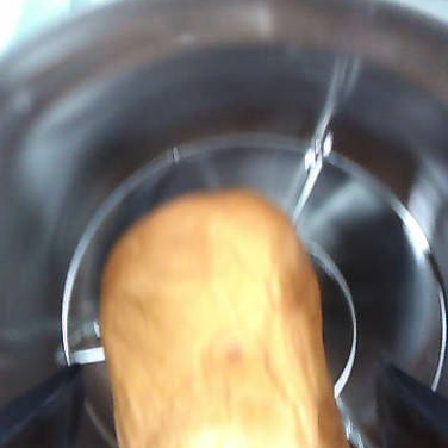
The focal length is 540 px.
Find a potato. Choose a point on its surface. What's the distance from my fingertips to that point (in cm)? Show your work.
Where the fingertips would meet: at (233, 381), depth ≈ 12.3 cm
Potato: at (231, 437), depth ≈ 10.2 cm
Forward = object depth - fingertip depth = 10.2 - 12.3 = -2.1 cm
Right of the fingertips ≈ 0.0 cm
Down from the fingertips ≈ 0.6 cm
Straight-line distance = √(forward² + right² + down²) = √((-2.1)² + 0.0² + 0.6²) = 2.2 cm
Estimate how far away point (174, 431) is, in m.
0.105
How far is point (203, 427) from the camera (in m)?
0.103
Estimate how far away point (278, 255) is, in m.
0.108
